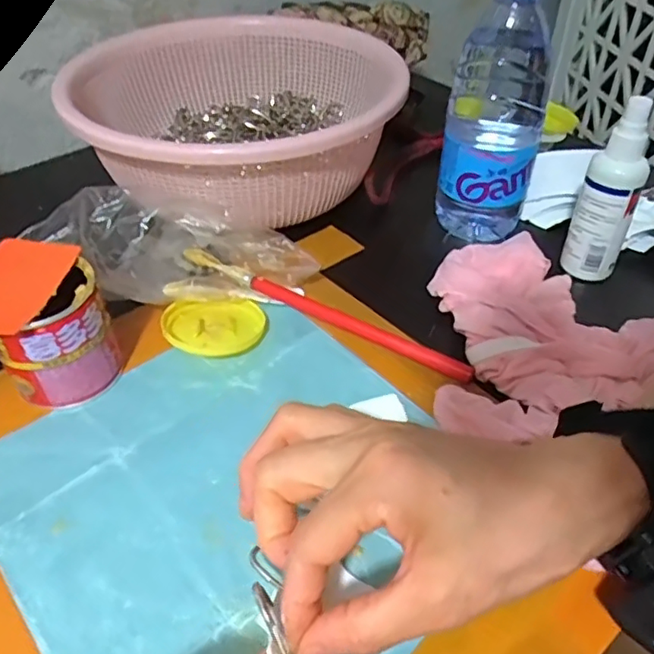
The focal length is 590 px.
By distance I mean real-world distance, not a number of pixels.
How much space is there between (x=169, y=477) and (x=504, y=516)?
191mm

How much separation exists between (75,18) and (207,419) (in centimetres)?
42.2

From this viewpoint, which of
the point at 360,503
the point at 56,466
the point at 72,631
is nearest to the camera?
the point at 360,503

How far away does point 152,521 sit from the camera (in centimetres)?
30.8

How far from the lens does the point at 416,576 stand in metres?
0.21

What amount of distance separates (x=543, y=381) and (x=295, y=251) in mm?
193

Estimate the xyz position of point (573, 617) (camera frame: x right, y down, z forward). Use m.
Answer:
(0.114, 0.134, 0.274)

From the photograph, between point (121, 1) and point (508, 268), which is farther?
point (121, 1)

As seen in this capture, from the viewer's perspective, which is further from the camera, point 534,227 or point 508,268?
point 534,227

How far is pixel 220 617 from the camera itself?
27.5 cm

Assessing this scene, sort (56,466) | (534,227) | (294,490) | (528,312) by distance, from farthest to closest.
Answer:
(534,227)
(528,312)
(56,466)
(294,490)

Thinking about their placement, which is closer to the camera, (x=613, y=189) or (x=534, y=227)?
(x=613, y=189)

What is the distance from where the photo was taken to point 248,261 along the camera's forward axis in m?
0.44

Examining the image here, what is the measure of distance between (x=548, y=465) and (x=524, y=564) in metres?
0.04

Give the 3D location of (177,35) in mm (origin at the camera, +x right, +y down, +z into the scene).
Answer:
(-147, -287, 580)

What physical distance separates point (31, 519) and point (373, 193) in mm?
347

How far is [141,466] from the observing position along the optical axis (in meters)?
0.33

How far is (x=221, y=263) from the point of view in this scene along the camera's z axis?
432 mm

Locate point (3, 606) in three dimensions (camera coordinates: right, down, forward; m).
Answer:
(-0.149, 0.129, 0.281)

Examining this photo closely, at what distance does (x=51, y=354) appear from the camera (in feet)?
1.09

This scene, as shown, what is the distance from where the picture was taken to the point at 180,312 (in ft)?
1.34

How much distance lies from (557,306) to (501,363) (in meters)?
0.07

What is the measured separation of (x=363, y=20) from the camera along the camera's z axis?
633mm
